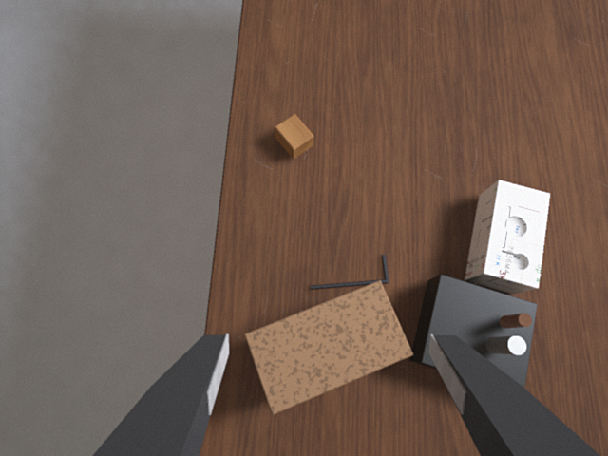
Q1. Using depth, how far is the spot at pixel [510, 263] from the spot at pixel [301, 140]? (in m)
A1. 0.208 m

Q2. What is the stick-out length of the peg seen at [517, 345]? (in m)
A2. 0.035 m

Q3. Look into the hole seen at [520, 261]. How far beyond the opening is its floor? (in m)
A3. 0.005 m

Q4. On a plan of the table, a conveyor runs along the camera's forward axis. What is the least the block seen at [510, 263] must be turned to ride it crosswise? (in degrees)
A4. 74°

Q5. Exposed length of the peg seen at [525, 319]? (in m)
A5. 0.029 m

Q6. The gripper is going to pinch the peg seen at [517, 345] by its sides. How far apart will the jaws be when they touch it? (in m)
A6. 0.013 m

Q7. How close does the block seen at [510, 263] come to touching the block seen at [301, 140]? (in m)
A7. 0.166 m

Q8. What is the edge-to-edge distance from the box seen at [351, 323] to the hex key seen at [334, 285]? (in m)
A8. 0.006 m

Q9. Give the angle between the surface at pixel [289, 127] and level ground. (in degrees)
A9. 0°

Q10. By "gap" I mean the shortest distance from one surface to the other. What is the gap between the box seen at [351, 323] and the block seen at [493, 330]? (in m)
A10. 0.019 m

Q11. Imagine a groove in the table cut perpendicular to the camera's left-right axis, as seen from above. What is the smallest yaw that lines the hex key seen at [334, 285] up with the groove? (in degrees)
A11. 80°

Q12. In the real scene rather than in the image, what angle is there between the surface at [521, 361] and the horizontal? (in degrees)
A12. 0°

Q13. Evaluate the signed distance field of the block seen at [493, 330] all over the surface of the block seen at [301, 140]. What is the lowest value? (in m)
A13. 0.166 m

